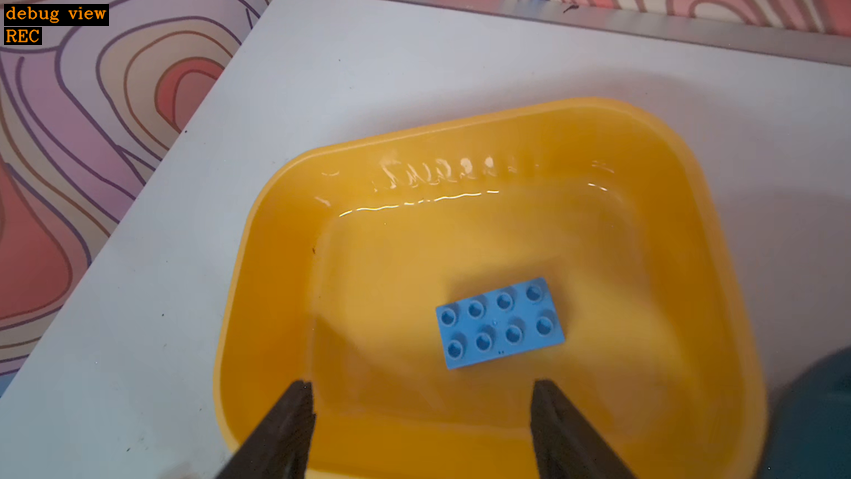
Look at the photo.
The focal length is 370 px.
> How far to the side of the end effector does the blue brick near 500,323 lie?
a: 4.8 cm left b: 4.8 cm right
b
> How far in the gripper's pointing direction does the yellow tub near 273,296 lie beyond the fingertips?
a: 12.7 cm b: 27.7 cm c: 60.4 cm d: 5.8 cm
a
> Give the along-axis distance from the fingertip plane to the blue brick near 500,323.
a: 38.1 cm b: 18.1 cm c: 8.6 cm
c
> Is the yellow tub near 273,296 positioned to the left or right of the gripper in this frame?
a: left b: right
a
